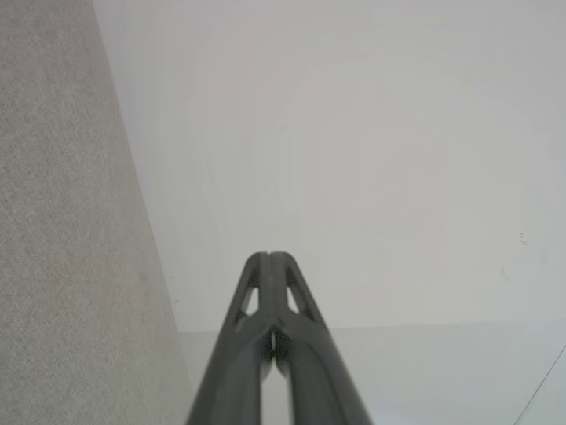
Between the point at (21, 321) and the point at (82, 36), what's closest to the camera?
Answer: the point at (21, 321)
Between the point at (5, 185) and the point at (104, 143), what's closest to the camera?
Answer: the point at (5, 185)
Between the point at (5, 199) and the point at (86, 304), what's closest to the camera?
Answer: the point at (5, 199)
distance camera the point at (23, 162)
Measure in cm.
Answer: 21.5 centimeters
